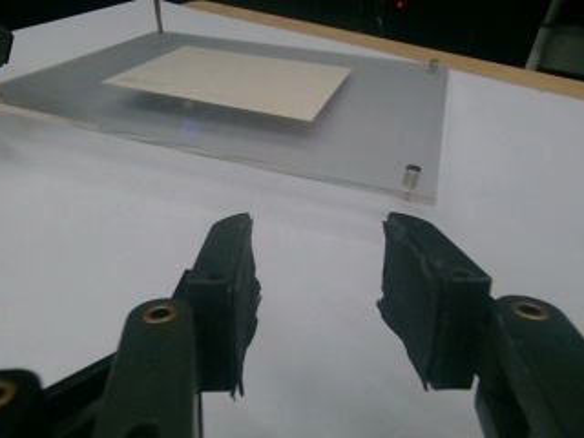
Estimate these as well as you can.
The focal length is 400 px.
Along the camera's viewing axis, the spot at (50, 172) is 0.269 meters out.
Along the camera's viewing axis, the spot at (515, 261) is 0.207 meters out.
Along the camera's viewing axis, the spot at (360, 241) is 0.219 meters out.
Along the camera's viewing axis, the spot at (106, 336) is 0.174 meters out.
